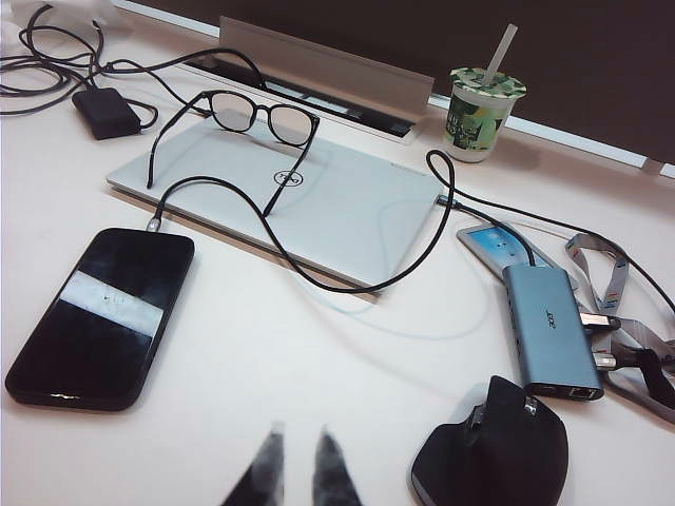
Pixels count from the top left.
### Where along the depth axis is the point at (392,264), counting from the camera?
Its depth is about 42.7 centimeters.

### The point at (392,356) vs the point at (349,25): is the first one farther from the camera? Yes or no?
no

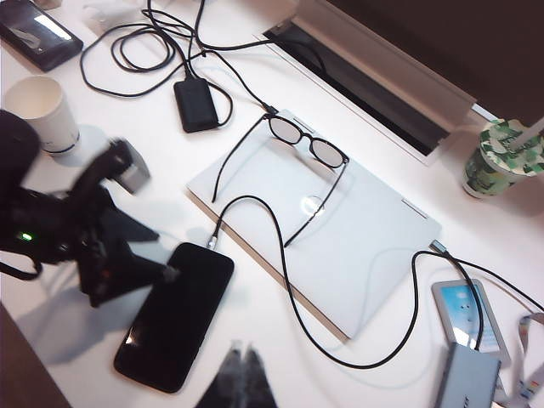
### Where along the depth axis is the point at (331,131), counting from the camera?
Its depth is about 61.5 centimeters.

### The point at (101,209) vs the point at (172,358): is the first one farther from the camera? Yes or no?
no

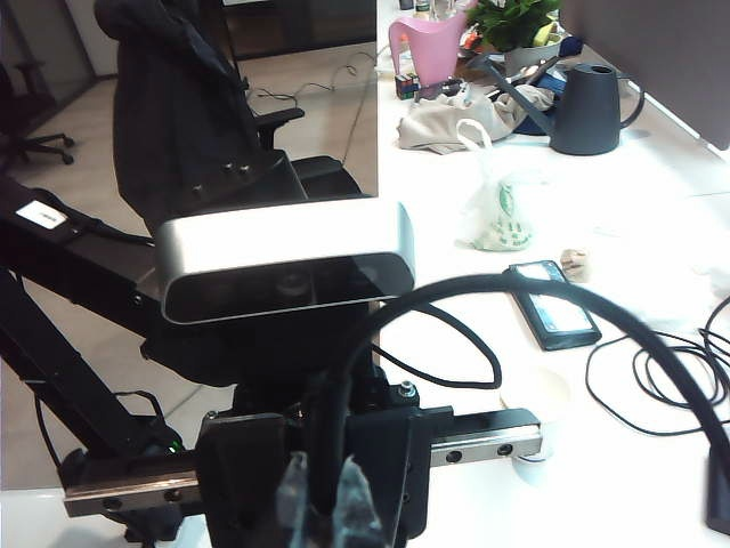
### Where along the depth axis is the point at (95,384), counting from the camera?
Its depth is about 44.4 centimeters.

### The point at (424,40) vs the point at (432,239): is the first one farther from the camera? Yes or no?
yes

